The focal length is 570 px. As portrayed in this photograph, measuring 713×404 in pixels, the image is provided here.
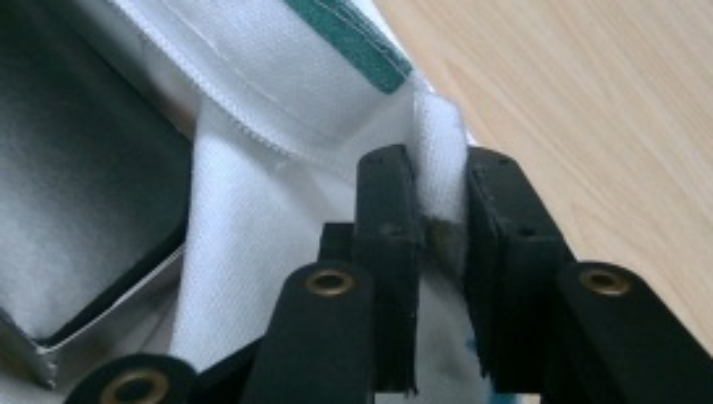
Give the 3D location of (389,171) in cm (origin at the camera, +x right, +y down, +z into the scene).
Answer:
(0.6, -0.5, 9.6)

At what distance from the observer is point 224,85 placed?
12.0 cm

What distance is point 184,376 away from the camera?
6.2 cm

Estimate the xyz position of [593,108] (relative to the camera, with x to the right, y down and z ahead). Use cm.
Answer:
(10.0, -3.9, 23.2)

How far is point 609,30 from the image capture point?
0.808 ft

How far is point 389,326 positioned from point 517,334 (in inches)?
0.70

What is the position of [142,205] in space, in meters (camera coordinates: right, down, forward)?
(-0.041, 0.001, 0.111)

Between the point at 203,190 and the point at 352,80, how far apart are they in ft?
0.128

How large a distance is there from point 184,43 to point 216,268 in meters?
0.046

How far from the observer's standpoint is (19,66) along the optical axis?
106 mm

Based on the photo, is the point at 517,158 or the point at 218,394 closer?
the point at 218,394

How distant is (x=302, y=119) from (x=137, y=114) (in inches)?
1.40

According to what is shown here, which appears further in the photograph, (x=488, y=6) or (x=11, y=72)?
(x=488, y=6)

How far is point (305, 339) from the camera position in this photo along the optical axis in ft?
0.207

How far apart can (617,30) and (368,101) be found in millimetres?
178

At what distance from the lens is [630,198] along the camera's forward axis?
226 millimetres

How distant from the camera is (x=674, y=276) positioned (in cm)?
22.3

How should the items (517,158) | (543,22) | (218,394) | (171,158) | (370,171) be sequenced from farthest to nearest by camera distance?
1. (543,22)
2. (517,158)
3. (171,158)
4. (370,171)
5. (218,394)

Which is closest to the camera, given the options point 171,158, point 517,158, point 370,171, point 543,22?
point 370,171

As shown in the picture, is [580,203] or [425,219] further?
[580,203]

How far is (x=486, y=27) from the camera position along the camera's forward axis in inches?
8.88

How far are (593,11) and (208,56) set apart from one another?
0.644 ft

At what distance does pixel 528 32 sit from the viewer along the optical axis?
23.2 cm
